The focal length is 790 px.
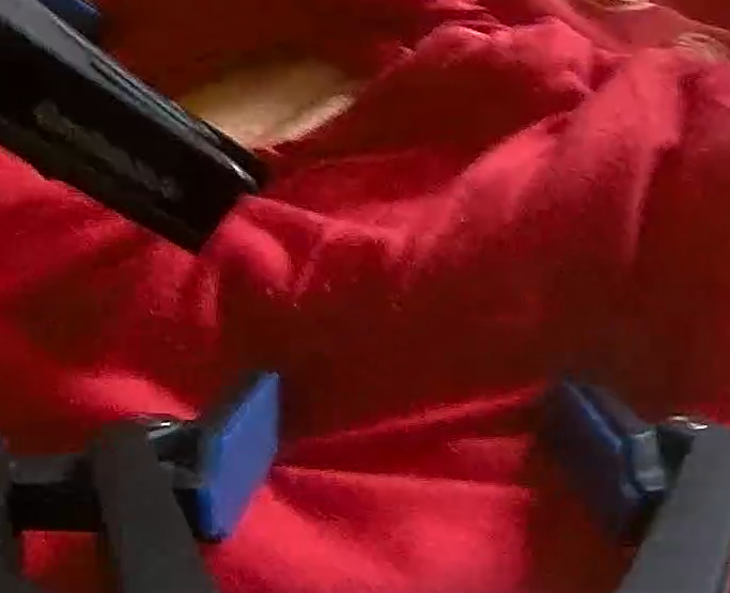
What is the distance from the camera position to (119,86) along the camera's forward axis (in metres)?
0.131

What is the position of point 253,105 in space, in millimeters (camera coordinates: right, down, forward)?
(-34, -57, 233)

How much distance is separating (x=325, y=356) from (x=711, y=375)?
0.071 metres

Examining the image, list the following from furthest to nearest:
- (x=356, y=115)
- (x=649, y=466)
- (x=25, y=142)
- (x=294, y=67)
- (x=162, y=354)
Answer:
(x=294, y=67), (x=356, y=115), (x=162, y=354), (x=25, y=142), (x=649, y=466)

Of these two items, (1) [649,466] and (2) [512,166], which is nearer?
(1) [649,466]

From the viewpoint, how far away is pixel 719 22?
0.753 feet

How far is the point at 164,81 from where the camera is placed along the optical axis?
0.245 m

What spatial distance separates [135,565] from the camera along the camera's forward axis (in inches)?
2.70

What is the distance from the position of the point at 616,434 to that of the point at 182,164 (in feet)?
0.298

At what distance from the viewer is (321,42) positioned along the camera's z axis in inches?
9.72

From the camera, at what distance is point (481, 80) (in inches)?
7.53

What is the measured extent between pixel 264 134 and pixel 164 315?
8.8 cm

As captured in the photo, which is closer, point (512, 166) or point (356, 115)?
point (512, 166)

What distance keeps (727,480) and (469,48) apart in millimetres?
139

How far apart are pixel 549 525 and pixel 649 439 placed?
2.6 cm

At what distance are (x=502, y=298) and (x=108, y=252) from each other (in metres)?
0.084

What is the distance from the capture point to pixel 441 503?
11.9cm

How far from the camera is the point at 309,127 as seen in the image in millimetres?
224

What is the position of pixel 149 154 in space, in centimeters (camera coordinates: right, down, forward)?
(-3.9, -2.5, 13.8)

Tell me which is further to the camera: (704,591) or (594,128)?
(594,128)

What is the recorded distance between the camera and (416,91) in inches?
7.69

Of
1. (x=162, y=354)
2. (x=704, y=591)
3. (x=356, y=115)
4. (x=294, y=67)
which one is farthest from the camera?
(x=294, y=67)

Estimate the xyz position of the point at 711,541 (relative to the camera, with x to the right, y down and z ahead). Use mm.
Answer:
(33, 25, 70)
